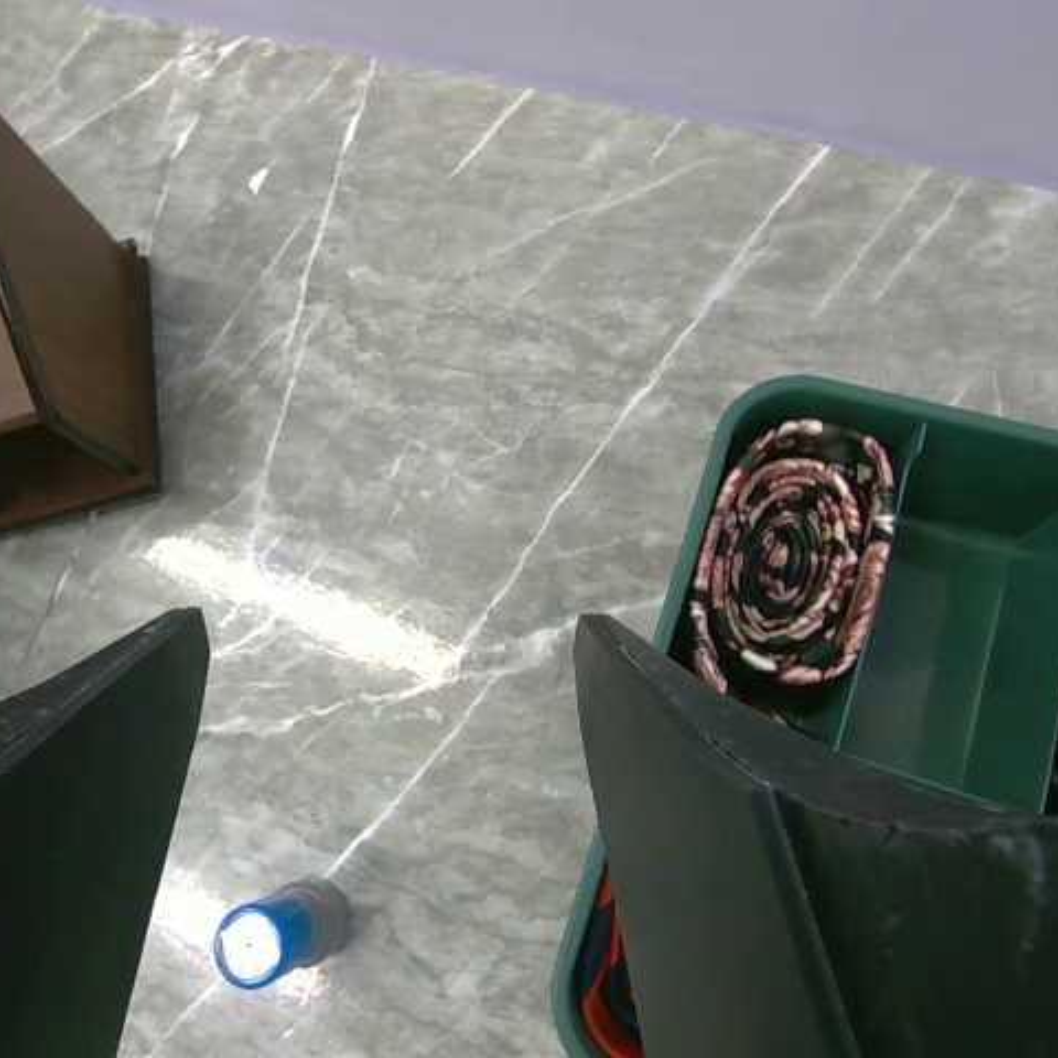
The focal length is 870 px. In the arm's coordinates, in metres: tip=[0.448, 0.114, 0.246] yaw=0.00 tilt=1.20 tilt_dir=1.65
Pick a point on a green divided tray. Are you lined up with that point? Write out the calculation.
Green divided tray: at (951, 704)
Where the gripper would land if it went straight down: (524, 734)
Offset right in the picture ≈ 0.166 m
Offset up in the picture ≈ 0.008 m
Picture right, in the arm's axes = (cos(yaw), sin(yaw)) = (cos(0.00), sin(0.00)) = (1.000, 0.000)
Picture up, in the arm's axes = (-sin(yaw), cos(yaw)) = (0.000, 1.000)
Move = offset right · picture right + offset up · picture up = 0.166 · (1.000, 0.000) + 0.008 · (0.000, 1.000) = (0.166, 0.008) m
Goal = tip + move = (0.448, 0.114) + (0.166, 0.008) = (0.614, 0.122) m
Distance to move = √(0.166² + 0.008²) = 0.166 m
Lined up (within 0.02 m)? 0.166 ≥ 0.02, so no
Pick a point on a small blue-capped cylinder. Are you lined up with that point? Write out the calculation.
Small blue-capped cylinder: at (294, 926)
Where the gripper would land if it went straight down: (524, 734)
Offset right in the picture ≈ -0.079 m
Offset up in the picture ≈ -0.070 m
Picture right, in the arm's axes = (cos(yaw), sin(yaw)) = (cos(0.00), sin(0.00)) = (1.000, 0.000)
Picture up, in the arm's axes = (-sin(yaw), cos(yaw)) = (0.000, 1.000)
Move = offset right · picture right + offset up · picture up = -0.079 · (1.000, 0.000) + (-0.070) · (0.000, 1.000) = (-0.079, -0.070) m
Goal = tip + move = (0.448, 0.114) + (-0.079, -0.070) = (0.369, 0.044) m
Distance to move = √((-0.079)² + (-0.070)²) = 0.106 m
Lined up (within 0.02 m)? 0.106 ≥ 0.02, so no
